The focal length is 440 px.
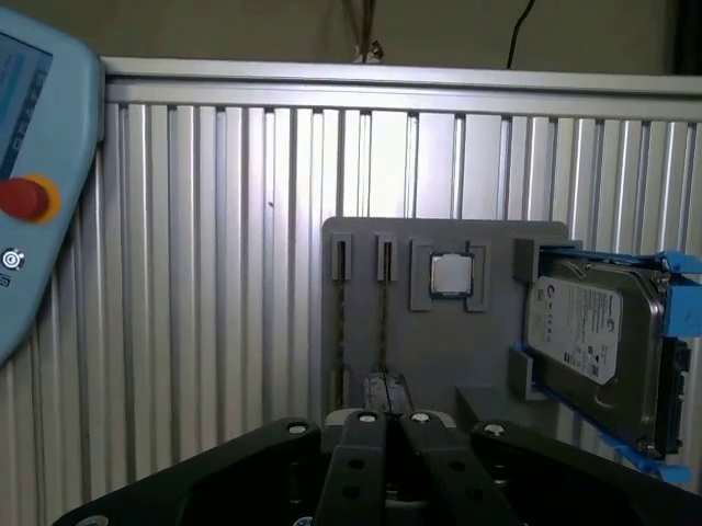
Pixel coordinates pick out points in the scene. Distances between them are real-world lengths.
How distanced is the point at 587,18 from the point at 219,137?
1.176 m

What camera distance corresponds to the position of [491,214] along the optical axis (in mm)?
365

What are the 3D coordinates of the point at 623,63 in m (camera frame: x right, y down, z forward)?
(0.706, -0.534, 1.113)

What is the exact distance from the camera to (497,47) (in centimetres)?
110.0

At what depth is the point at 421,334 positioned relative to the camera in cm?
36.4

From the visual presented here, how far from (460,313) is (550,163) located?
15.0cm

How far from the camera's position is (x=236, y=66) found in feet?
1.136

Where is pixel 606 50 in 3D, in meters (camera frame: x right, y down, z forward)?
(0.660, -0.565, 1.113)

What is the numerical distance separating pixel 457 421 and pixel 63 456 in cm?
34.7

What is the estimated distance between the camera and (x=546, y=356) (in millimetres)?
326

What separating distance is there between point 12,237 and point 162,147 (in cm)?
13.0

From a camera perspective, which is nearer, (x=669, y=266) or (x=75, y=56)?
(x=669, y=266)

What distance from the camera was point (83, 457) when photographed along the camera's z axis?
38.0 centimetres

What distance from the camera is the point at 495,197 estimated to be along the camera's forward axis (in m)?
0.365

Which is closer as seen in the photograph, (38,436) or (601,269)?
(601,269)

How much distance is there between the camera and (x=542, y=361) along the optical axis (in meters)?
0.331

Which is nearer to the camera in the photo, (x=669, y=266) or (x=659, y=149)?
(x=669, y=266)
